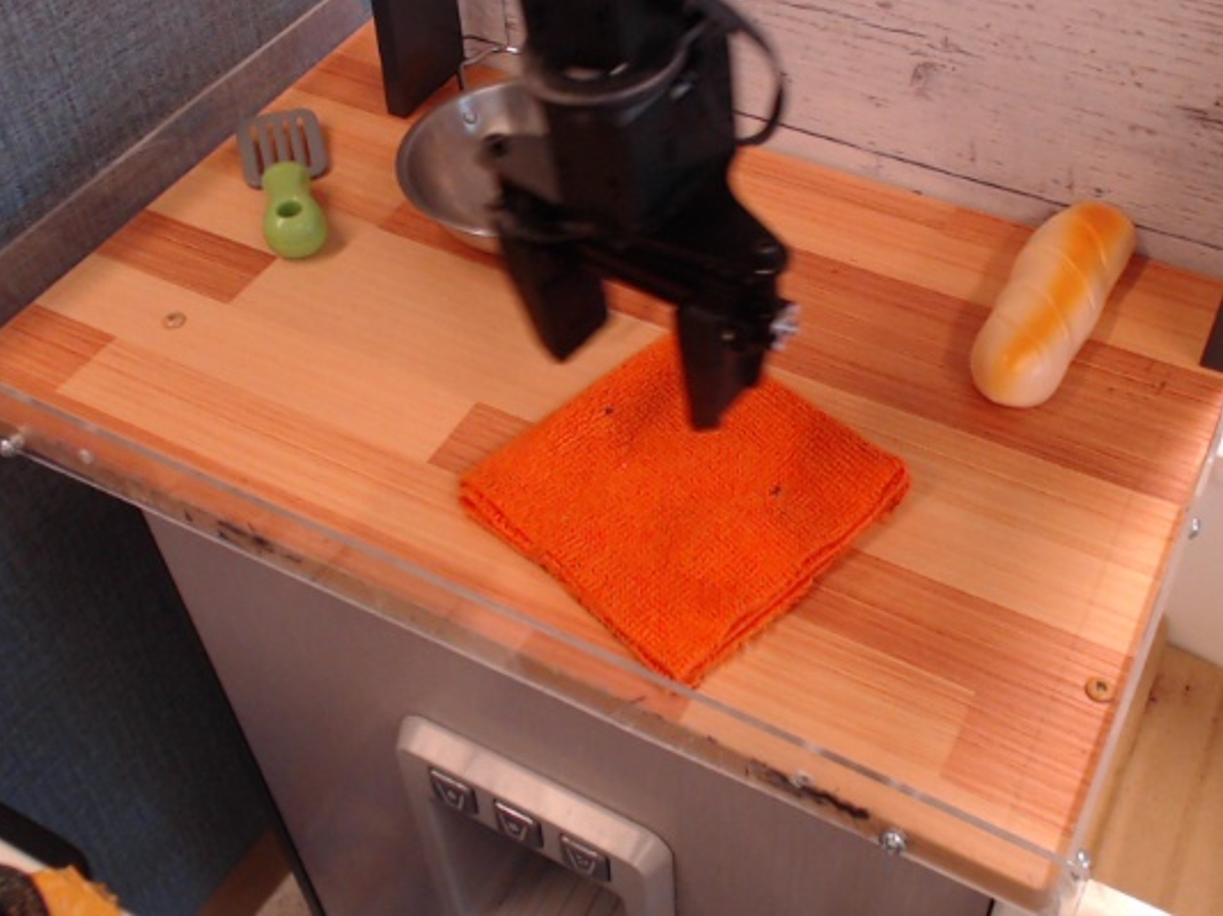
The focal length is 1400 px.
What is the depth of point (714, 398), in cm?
37.9
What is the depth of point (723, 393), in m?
0.378
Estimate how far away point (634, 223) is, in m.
0.357
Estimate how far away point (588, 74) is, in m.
0.330
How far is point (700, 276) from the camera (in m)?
0.370
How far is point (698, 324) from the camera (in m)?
0.360
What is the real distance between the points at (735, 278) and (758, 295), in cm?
0.7
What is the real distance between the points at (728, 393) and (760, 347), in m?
0.016
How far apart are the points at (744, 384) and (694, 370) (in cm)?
2.9
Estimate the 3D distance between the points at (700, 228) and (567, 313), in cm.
7.4
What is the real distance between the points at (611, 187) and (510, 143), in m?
0.053
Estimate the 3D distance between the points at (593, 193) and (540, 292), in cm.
5.1
